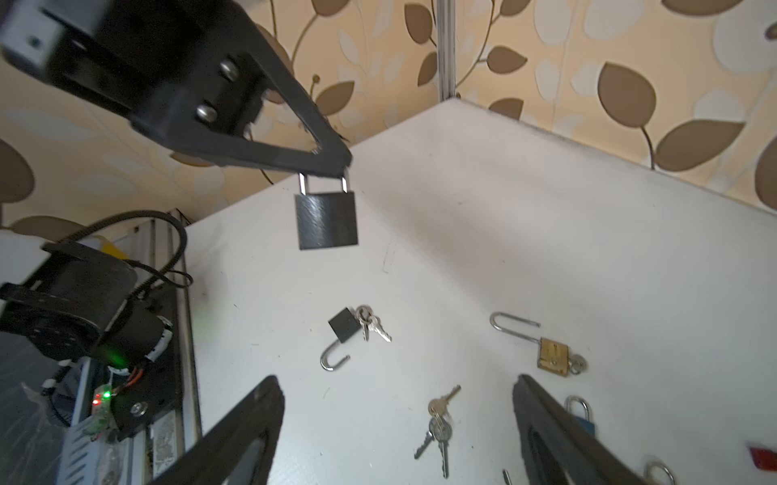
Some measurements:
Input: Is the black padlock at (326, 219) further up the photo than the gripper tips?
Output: Yes.
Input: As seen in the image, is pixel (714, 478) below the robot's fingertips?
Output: Yes.
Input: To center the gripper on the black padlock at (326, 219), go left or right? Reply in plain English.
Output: Horizontally, the black padlock at (326, 219) is offset from the gripper to the left.
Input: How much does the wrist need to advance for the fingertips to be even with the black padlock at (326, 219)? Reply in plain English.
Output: Along the gripper's pointing direction, the black padlock at (326, 219) lies ahead of the fingertips by 2.7 inches.
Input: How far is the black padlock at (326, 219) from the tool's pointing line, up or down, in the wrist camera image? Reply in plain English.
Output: In the eye-in-hand camera, the up/down gap between the gripper's aim and the black padlock at (326, 219) is 1.2 inches up.
